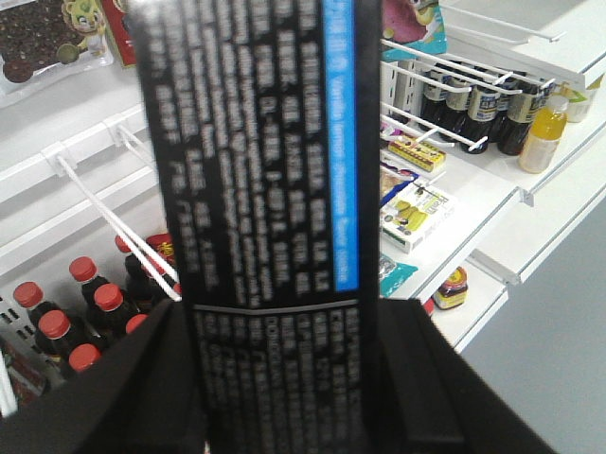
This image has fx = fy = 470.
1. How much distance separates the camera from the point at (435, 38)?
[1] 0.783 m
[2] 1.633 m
1
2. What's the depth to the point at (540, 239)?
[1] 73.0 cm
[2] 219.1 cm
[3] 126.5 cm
3
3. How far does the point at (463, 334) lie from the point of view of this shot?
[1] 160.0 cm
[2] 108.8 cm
2
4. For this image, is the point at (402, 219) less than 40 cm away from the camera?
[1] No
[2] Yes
1
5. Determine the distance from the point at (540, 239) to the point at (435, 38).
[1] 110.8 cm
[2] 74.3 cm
2
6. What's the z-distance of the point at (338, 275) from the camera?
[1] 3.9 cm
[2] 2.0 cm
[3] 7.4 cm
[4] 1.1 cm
3
